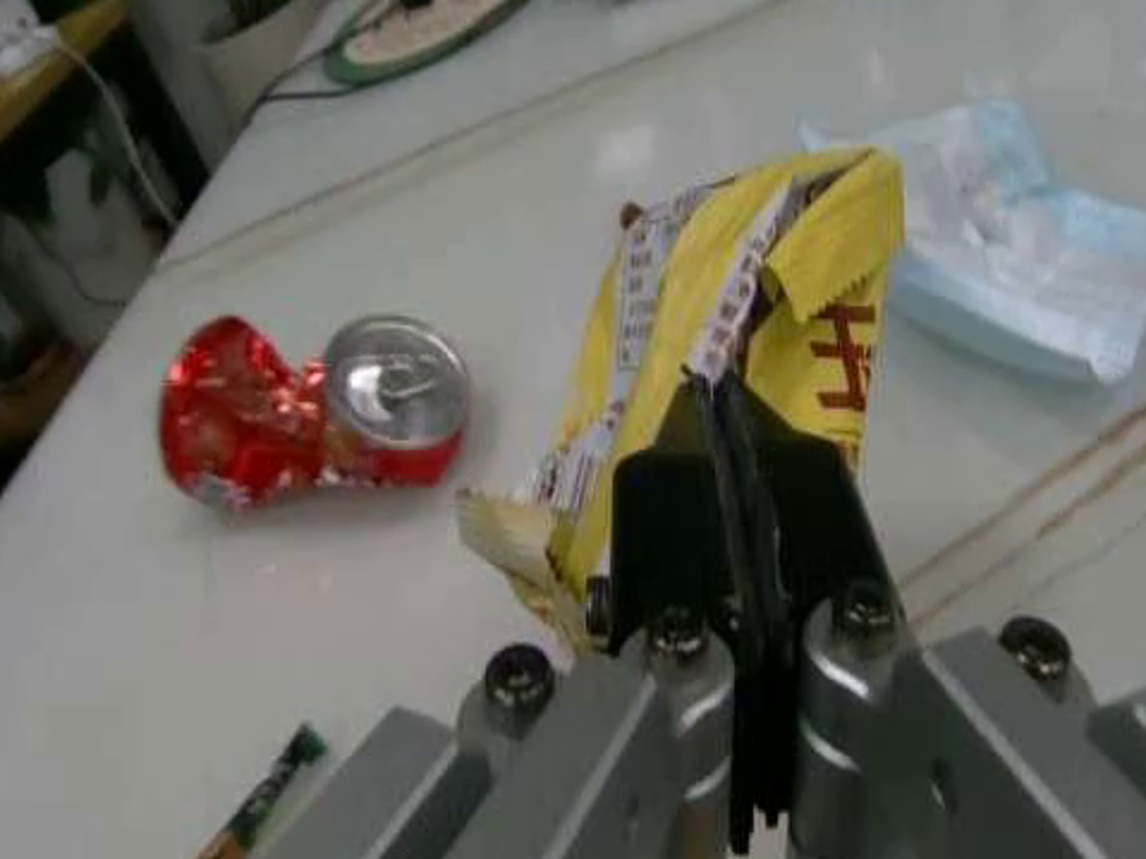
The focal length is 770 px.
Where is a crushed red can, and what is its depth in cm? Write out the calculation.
Position in the image: (259, 429)
Opposite edges: (161, 412), (467, 412)
Size in pixels = 467 − 161 = 306 px
Actual size ≈ 12.0 cm
Depth = focal length × actual size / size in pixels = 770 × 12.0 / 306 = 30.2 cm
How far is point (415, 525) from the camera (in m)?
0.281
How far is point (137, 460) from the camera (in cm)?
36.6
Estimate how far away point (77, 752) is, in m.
0.265
